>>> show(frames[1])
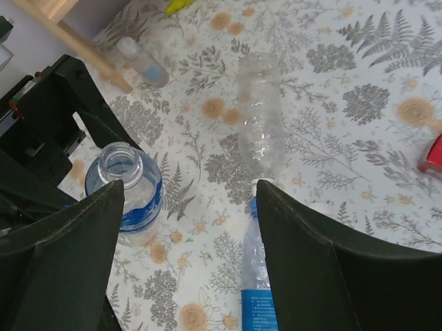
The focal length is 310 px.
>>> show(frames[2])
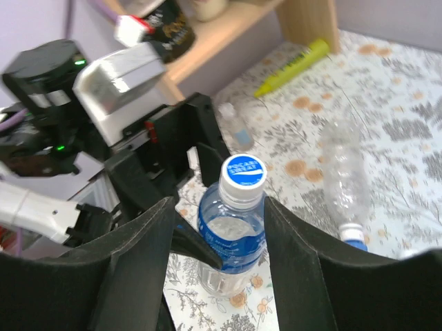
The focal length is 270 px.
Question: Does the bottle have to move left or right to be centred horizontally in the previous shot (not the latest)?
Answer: Right.

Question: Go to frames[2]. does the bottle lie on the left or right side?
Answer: Right.

